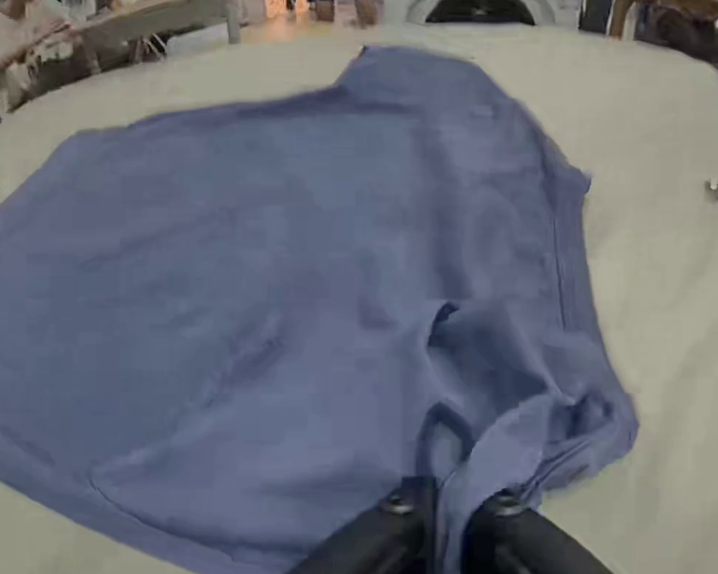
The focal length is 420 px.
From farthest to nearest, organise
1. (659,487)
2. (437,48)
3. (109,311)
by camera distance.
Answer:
1. (437,48)
2. (109,311)
3. (659,487)

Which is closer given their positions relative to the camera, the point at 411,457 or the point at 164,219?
the point at 411,457

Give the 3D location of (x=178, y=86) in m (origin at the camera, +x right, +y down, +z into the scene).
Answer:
(-0.341, -0.354, 0.668)

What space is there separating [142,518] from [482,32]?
0.93 m

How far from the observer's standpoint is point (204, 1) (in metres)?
1.00

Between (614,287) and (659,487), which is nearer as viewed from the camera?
(659,487)

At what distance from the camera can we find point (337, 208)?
0.28m

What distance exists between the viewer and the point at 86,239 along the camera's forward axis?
304 millimetres

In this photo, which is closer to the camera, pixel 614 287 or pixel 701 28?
pixel 614 287

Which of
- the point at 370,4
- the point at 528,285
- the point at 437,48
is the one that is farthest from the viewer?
the point at 370,4

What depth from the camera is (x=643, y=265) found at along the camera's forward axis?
0.22 m

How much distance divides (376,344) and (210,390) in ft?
0.27

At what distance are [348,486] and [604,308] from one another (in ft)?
0.54

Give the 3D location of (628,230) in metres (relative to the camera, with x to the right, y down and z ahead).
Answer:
(0.183, -0.041, 0.244)

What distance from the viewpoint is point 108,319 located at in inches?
9.54

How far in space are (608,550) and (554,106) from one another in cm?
43.7

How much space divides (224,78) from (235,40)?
2.437 ft

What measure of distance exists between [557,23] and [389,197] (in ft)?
3.72

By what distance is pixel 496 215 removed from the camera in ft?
0.80

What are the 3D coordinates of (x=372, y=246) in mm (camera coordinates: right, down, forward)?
(8, -24, 244)

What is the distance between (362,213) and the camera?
0.27 m

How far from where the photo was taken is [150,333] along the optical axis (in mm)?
225

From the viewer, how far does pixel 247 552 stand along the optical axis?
0.436 feet
